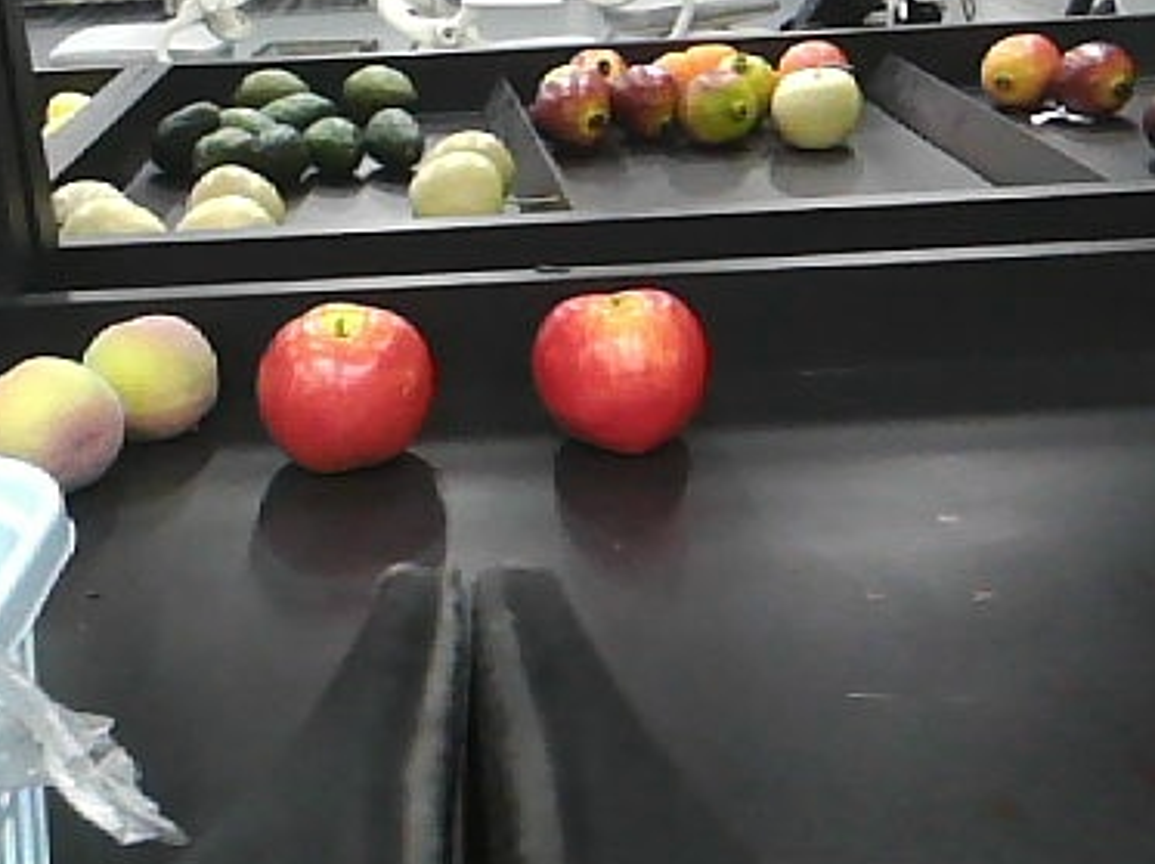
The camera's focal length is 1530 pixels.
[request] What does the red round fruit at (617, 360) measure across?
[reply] 3.8 inches
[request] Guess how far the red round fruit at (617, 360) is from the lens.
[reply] 32.4 inches
